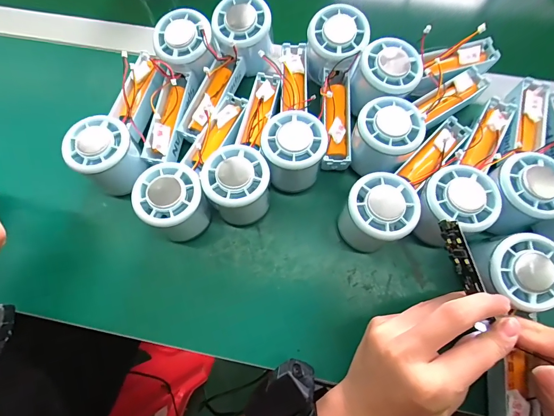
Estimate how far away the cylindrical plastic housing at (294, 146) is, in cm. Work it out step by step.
Edges: (294, 110), (294, 192)
Actual span ≈ 7.8 cm
Apparent span = 192 − 110 = 82 px
Focal length ≈ 330 px
Distance from the camera = focal length × actual span / apparent span = 330 × 7.8 / 82 = 31.4 cm
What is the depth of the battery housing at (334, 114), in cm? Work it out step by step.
Edges: (336, 69), (337, 170)
Actual span ≈ 9.9 cm
Apparent span = √((337 − 336)² + (170 − 69)²) = 101 px
Distance from the camera = focal length × actual span / apparent span = 330 × 9.9 / 101 = 32.3 cm
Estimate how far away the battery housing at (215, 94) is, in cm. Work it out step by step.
Edges: (238, 57), (190, 142)
Actual span ≈ 9.8 cm
Apparent span = √((238 − 190)² + (142 − 57)²) = 98 px
Distance from the camera = focal length × actual span / apparent span = 330 × 9.8 / 98 = 33.0 cm
